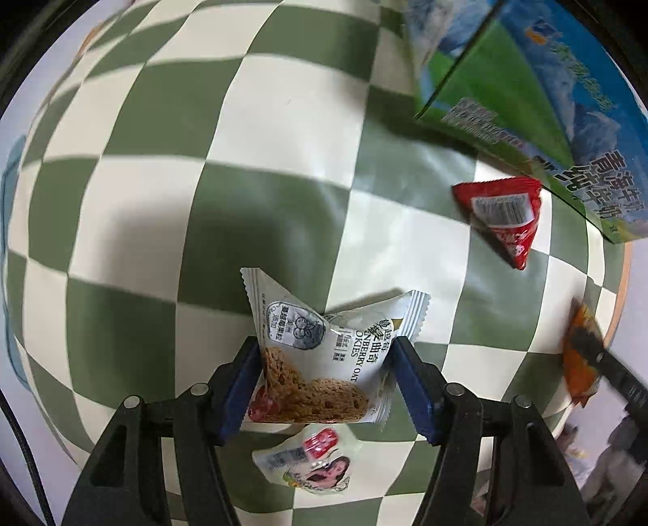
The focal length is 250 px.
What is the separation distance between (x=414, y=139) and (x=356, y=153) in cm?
3.6

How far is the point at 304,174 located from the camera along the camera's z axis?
0.106 metres

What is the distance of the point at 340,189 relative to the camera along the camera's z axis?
0.109 m

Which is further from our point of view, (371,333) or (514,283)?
(514,283)

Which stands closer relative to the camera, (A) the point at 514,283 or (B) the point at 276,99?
(B) the point at 276,99

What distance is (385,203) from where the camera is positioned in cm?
11.2

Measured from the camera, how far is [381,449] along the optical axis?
4.86 inches

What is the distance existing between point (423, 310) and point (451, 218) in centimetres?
5.1

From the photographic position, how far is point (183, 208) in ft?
0.325

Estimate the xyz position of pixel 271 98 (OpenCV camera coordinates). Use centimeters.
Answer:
(-2.6, -8.6, 10.0)

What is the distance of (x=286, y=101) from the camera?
0.101 metres

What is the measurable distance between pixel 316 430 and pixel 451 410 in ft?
0.269

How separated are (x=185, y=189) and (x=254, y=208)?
1.41 inches

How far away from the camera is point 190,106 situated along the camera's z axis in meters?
0.094

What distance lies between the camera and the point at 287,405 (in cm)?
9.6

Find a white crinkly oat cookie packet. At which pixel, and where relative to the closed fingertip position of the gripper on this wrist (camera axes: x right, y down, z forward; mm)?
(324, 356), offset (0, -1, -34)

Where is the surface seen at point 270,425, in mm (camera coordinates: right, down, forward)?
(-30, 84, 117)

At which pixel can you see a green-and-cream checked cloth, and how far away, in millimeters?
(259,194), 104 millimeters
